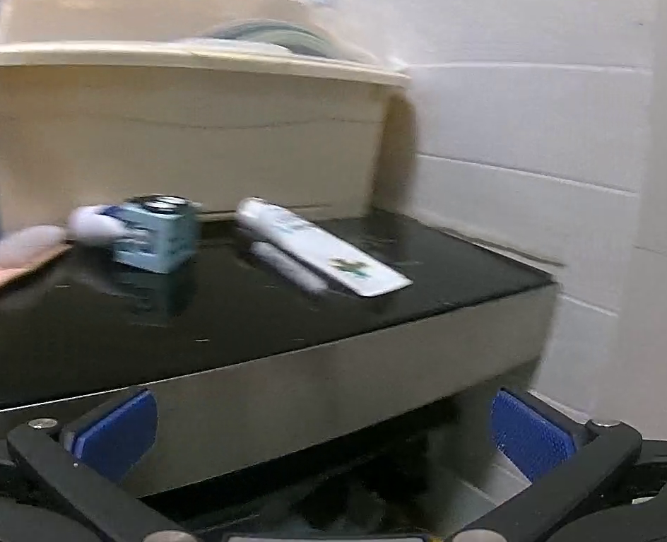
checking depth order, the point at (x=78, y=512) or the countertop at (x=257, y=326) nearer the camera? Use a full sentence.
Between the point at (x=78, y=512) and the countertop at (x=257, y=326), the one closer to the camera is the point at (x=78, y=512).

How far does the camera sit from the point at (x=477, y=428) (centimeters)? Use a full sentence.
The point at (x=477, y=428) sits 52.5 cm from the camera.

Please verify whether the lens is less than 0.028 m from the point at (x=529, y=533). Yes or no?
No

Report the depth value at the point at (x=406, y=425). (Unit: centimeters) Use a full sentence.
The distance between the lens and the point at (x=406, y=425) is 49.6 cm.

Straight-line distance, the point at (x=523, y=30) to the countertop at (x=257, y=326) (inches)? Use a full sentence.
Between the point at (x=523, y=30) and the countertop at (x=257, y=326), the distance is 14.0 in.

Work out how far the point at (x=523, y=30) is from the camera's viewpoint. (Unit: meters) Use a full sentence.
The depth of the point at (x=523, y=30) is 0.421 m.

